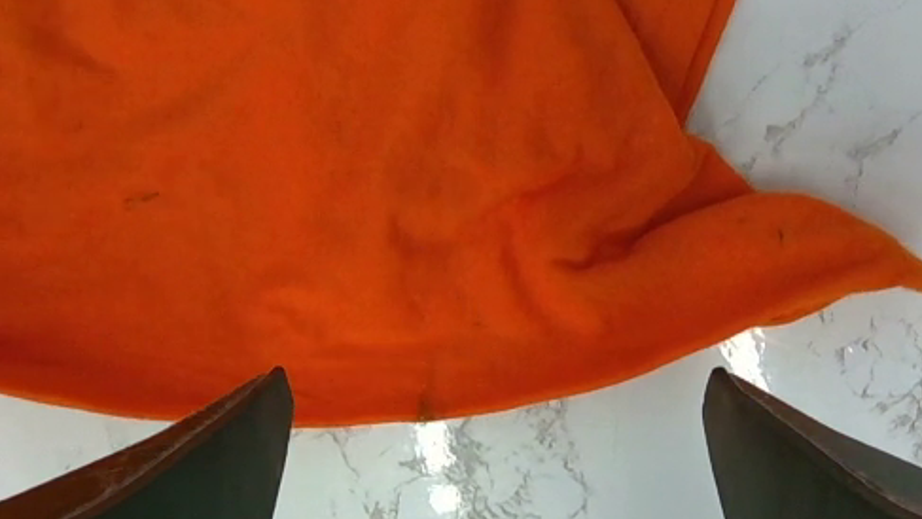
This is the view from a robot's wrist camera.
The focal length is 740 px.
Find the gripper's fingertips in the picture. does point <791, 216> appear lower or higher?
higher

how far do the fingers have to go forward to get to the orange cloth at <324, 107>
13.7 cm

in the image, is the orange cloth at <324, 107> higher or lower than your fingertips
higher

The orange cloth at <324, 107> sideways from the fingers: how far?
6.0 cm to the left

